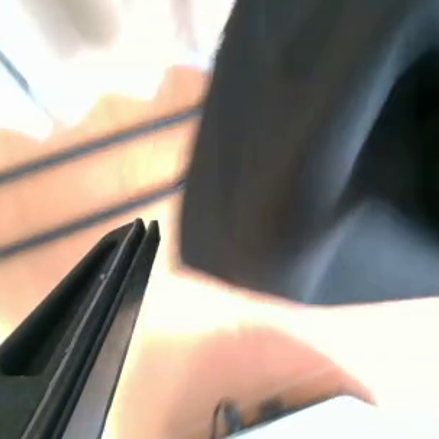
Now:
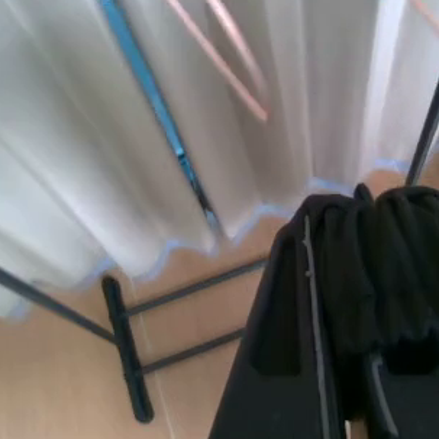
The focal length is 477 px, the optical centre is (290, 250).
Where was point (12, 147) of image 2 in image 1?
out of view
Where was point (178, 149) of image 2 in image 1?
out of view
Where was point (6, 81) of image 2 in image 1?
out of view
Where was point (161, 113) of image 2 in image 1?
out of view
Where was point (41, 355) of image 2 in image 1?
out of view
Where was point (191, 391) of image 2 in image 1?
[15, 294]
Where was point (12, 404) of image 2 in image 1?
out of view
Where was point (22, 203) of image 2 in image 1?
out of view
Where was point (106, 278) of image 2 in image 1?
out of view
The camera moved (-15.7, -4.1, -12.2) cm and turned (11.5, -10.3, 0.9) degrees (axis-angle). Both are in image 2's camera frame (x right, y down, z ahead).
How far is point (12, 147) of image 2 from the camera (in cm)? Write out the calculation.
In image 1: out of view, so can't triangulate
Estimated depth: about 74.0 cm
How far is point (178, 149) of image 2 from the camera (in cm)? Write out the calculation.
In image 1: out of view, so can't triangulate
Estimated depth: about 90.8 cm
